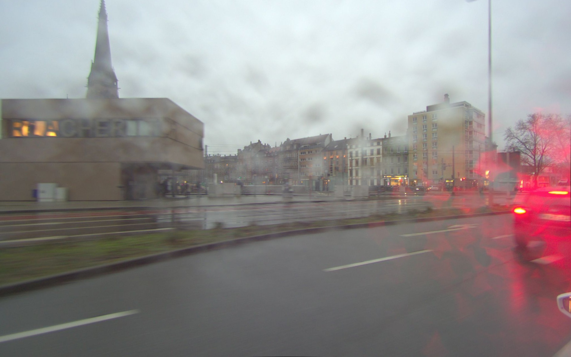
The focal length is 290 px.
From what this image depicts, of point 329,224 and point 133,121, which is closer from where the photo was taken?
point 329,224

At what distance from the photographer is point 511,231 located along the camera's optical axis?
22.8 ft

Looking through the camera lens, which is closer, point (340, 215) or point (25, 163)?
point (340, 215)

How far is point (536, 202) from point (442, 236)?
219 centimetres

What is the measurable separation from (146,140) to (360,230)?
18995mm

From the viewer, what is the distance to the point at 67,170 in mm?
22231

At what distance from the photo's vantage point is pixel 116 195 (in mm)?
22090

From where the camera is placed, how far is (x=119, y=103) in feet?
72.7

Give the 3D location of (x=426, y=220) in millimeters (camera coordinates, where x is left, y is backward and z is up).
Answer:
(-5135, -10872, -1421)

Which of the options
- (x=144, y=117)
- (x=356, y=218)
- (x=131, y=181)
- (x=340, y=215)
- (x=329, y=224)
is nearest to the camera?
(x=329, y=224)

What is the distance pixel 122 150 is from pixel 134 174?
276 cm

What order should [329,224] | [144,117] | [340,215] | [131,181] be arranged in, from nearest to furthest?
[329,224]
[340,215]
[144,117]
[131,181]

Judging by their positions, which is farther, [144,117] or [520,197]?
[144,117]

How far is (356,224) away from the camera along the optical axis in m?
9.61

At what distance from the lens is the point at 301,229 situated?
27.5ft

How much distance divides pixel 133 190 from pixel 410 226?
2211cm

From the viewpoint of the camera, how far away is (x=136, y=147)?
22.1 m

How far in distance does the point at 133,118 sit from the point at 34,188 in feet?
28.8

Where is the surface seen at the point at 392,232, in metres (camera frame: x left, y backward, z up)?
(-2.98, -8.33, -1.42)

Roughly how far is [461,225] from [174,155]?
20633mm

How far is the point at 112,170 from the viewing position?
22.1 meters

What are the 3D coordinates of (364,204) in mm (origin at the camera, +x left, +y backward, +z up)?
(-7544, -28698, -2231)

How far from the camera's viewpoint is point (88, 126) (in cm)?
2222
